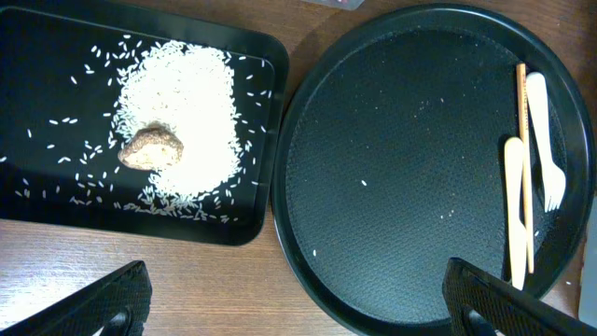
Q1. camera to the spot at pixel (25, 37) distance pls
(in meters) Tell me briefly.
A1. From where the picture was taken, the spot at pixel (25, 37) is about 0.268 meters away.

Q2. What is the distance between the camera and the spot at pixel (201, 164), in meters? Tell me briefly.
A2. In camera coordinates, the spot at pixel (201, 164) has a depth of 0.295 meters.

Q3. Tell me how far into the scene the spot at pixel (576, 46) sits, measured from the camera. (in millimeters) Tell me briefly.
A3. The range from the camera to the spot at pixel (576, 46) is 353 millimeters.

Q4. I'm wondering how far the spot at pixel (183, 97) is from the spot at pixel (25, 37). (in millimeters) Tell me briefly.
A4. Going straight from the spot at pixel (25, 37) to the spot at pixel (183, 97) covers 143 millimeters.

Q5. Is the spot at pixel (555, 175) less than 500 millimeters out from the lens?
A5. yes

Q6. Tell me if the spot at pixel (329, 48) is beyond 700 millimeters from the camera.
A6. no

